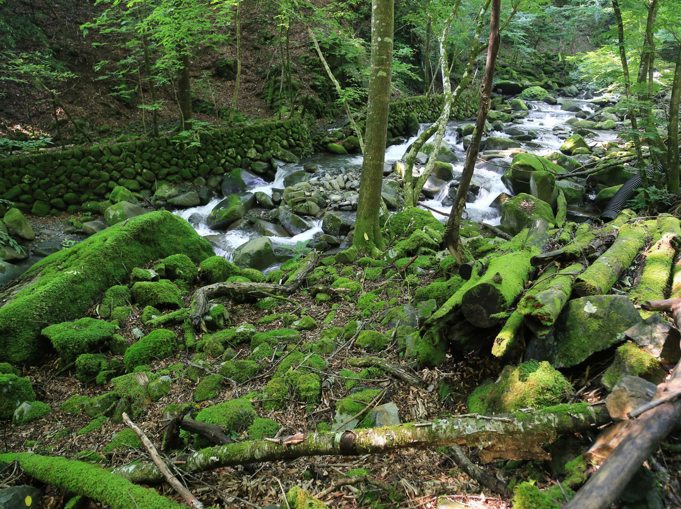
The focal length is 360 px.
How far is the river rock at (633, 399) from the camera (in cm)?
162.6
